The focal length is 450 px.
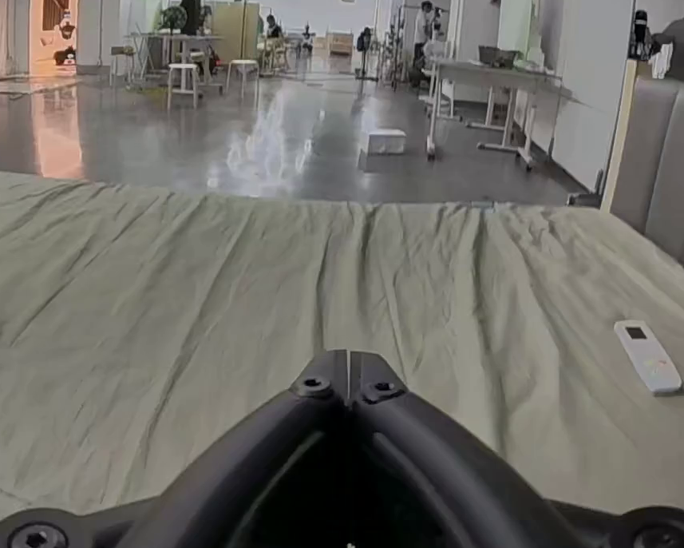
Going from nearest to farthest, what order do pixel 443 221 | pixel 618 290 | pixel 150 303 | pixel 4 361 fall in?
pixel 4 361
pixel 150 303
pixel 618 290
pixel 443 221

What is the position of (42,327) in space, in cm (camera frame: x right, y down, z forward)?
(-37.5, 8.8, 50.1)

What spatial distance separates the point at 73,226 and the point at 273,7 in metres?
6.991

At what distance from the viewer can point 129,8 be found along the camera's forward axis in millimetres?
5673

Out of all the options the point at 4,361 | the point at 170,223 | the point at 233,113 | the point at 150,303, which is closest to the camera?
the point at 4,361

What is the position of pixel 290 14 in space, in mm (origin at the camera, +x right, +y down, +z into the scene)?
(-871, -4102, 6394)

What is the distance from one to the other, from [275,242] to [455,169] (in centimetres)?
249.6

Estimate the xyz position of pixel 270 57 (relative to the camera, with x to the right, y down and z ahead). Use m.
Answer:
(-1.108, -3.232, 6.238)

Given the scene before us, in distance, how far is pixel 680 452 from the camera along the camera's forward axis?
0.382 m

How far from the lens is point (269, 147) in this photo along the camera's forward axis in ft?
10.804

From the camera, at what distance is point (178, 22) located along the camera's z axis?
5.391 meters

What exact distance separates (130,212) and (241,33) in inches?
254.73

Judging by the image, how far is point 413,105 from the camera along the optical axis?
5380 millimetres

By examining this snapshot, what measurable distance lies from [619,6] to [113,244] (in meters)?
2.795

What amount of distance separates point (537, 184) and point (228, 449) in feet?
10.300

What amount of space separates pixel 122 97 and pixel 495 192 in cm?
440.7

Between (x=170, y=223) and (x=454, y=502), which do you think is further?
(x=170, y=223)

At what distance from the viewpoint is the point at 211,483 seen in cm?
6.8

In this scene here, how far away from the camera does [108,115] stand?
154.50 inches

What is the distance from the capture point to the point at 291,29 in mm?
6460

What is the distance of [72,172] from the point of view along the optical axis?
2487 mm

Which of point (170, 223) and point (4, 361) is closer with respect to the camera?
point (4, 361)

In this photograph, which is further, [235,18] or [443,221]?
[235,18]
